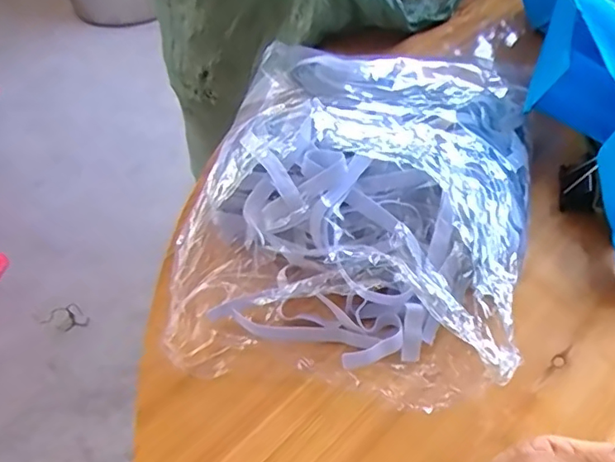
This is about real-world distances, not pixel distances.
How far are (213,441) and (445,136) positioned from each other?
275 mm

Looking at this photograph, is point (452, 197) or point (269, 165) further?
point (269, 165)

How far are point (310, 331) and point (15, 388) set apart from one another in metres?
1.13

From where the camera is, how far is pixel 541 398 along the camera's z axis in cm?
35.1

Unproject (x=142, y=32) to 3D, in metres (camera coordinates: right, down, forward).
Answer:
(-0.623, -0.752, 2.266)

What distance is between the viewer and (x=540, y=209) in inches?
18.21

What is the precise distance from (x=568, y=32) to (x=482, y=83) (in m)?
0.08

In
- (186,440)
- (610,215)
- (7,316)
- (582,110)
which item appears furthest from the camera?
(7,316)

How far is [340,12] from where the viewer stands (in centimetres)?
62.8

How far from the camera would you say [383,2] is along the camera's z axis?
0.62 meters

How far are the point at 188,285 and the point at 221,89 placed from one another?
416 millimetres

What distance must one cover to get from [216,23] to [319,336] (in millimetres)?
446

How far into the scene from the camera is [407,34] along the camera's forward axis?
25.63 inches

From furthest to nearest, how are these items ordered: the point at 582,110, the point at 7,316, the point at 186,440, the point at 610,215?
1. the point at 7,316
2. the point at 582,110
3. the point at 610,215
4. the point at 186,440

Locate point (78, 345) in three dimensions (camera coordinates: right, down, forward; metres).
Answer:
(-0.535, 0.271, 1.349)

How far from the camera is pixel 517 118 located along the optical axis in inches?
18.72

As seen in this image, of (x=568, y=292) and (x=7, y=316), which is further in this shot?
(x=7, y=316)

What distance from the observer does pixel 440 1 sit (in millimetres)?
698

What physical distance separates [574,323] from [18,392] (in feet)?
4.10

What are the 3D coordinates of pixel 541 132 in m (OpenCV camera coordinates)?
(0.222, -0.092, 0.524)

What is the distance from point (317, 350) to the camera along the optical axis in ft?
1.27

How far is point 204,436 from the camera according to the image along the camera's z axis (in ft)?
1.19

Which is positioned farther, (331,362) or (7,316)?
(7,316)
